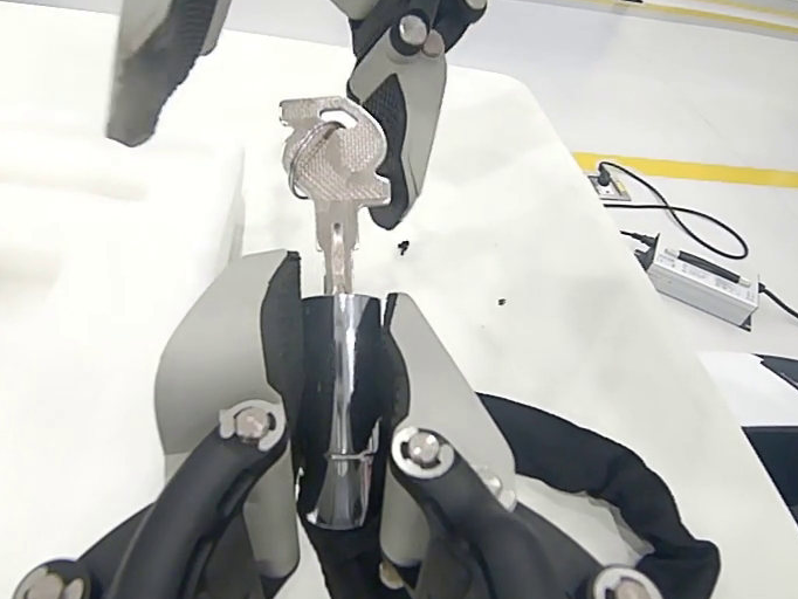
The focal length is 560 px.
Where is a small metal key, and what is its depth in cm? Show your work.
Position in the image: (334, 149)
Opposite edges: (304, 197), (390, 190)
Span in the image = √((390 - 304)² + (197 - 190)²) = 86 px
True span ≈ 2.1 cm
Depth = focal length × true span / span in the image = 560 × 2.1 / 86 = 13.7 cm
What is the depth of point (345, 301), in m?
0.120
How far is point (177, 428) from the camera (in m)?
0.095
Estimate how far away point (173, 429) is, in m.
0.095
